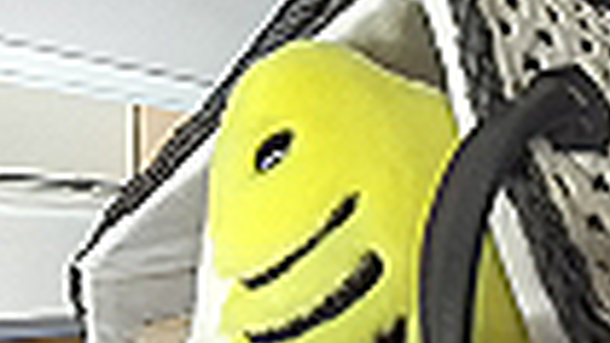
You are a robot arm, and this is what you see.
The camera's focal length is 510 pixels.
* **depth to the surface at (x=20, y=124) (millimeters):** 3234
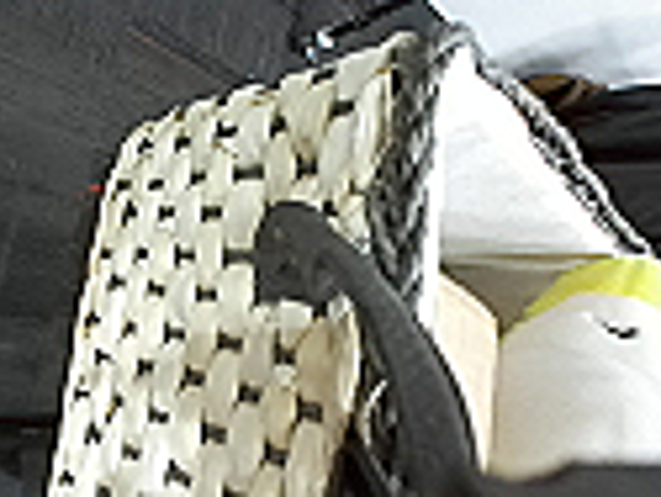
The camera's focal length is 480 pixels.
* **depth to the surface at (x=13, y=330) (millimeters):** 700
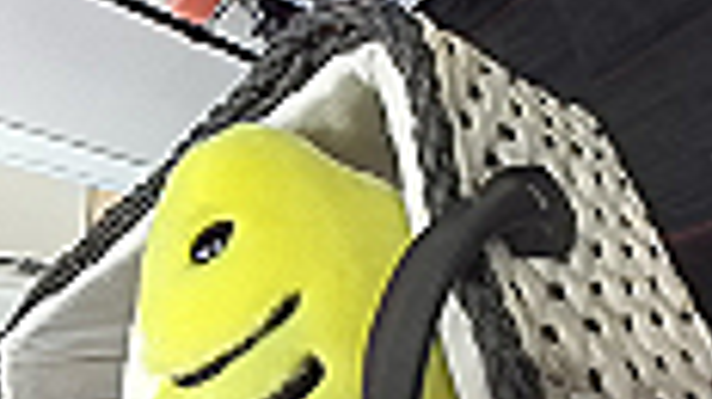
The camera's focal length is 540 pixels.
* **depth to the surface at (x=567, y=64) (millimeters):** 1086
